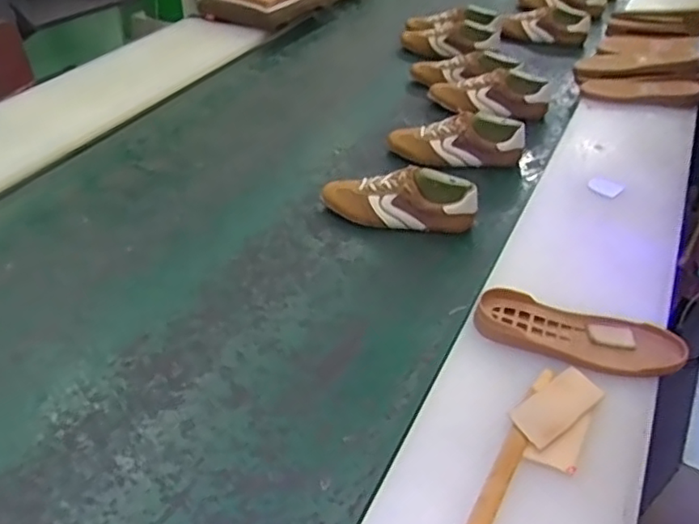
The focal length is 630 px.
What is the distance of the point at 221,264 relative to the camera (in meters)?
1.045

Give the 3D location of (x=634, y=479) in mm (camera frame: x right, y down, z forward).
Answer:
(302, 230, 669)

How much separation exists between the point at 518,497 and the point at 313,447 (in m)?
0.244

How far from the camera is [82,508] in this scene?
2.256 feet

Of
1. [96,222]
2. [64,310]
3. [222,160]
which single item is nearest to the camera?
[64,310]

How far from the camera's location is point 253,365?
0.861 meters

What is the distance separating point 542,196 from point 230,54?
3.048 feet

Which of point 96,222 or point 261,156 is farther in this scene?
point 261,156

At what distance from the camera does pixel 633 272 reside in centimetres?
115.7

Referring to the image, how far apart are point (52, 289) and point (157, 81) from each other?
76.3 cm

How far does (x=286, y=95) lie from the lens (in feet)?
5.162

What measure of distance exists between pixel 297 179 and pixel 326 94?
465 mm

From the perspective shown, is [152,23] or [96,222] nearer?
[96,222]

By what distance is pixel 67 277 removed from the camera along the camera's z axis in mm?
987

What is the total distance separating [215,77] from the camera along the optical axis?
5.196ft

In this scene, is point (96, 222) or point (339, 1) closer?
point (96, 222)

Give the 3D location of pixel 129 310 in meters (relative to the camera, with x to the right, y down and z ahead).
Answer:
(-0.329, 0.073, 0.937)

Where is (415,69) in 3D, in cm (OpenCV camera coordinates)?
(17.2, -50.4, 164.4)

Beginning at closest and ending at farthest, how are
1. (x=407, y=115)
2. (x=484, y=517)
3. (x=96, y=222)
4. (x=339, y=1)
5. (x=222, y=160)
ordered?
(x=484, y=517), (x=96, y=222), (x=222, y=160), (x=407, y=115), (x=339, y=1)

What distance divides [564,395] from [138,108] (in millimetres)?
1144

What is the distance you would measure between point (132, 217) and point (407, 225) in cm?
49.1

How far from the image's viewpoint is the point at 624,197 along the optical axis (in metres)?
1.142

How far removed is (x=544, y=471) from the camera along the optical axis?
0.681 metres
